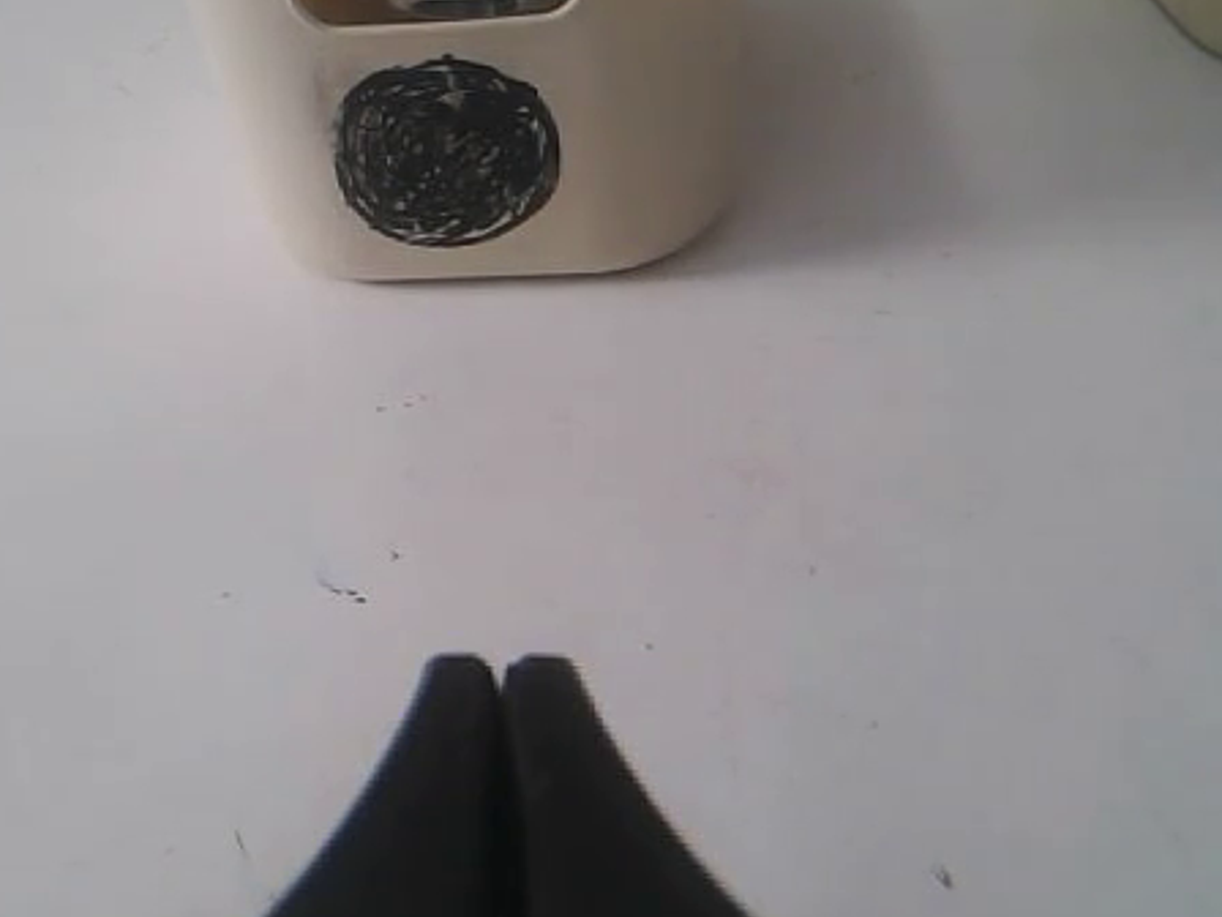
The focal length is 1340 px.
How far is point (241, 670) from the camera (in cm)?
31.6
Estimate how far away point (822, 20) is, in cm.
54.6
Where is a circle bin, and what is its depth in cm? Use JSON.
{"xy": [470, 31], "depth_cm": 36.2}
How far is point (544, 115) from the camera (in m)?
0.379
